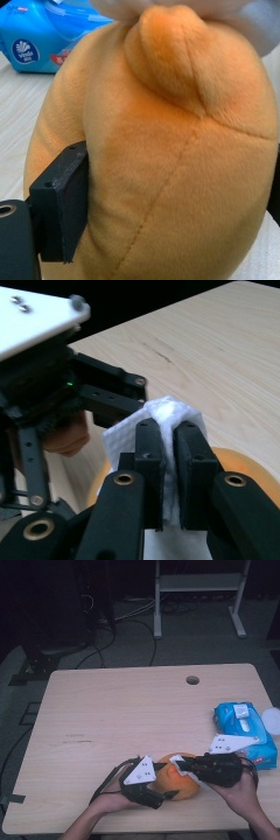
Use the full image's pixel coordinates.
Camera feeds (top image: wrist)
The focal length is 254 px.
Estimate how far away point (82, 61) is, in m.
0.092
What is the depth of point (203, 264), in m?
0.074
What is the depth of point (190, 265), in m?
0.073
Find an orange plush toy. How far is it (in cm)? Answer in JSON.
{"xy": [165, 158], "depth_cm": 6.9}
